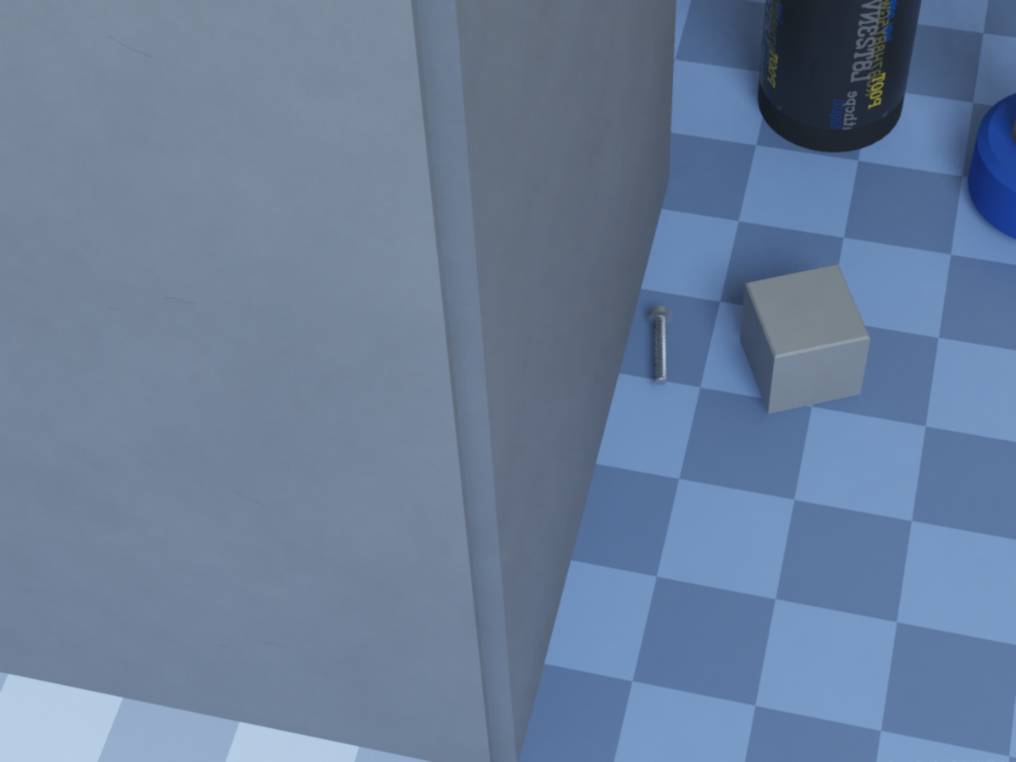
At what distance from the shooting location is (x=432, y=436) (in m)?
0.544

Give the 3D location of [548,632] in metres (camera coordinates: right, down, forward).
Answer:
(0.015, 0.094, 0.735)

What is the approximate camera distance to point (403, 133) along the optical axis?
17.55 inches

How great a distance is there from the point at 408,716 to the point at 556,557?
3.18 inches

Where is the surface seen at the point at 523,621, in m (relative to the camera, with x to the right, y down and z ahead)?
(0.005, 0.081, 0.667)

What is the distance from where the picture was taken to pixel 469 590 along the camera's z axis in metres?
0.608

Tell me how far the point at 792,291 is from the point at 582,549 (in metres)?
0.133

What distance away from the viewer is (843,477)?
0.783 metres

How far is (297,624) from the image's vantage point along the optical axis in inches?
25.78

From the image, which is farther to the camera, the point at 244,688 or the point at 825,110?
the point at 825,110

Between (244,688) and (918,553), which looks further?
(918,553)

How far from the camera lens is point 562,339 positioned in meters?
0.645

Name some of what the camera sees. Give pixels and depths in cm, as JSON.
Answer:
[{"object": "cube", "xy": [803, 338], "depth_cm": 77.6}]

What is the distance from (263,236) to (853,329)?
349mm

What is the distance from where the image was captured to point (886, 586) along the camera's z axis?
75.3cm

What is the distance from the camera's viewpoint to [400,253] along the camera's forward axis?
48.1cm

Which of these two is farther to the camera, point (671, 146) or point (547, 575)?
point (671, 146)

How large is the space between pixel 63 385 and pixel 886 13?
41.1cm
